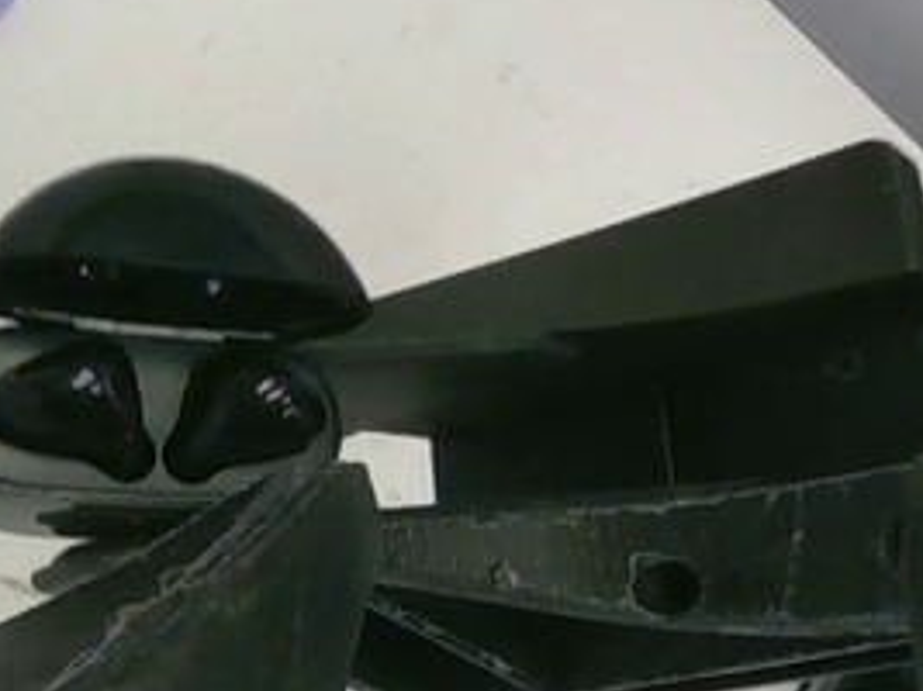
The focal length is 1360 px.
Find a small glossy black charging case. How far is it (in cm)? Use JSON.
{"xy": [143, 392], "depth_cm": 15.5}
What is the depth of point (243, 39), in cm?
54.3
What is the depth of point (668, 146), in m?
0.638
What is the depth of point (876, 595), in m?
0.177
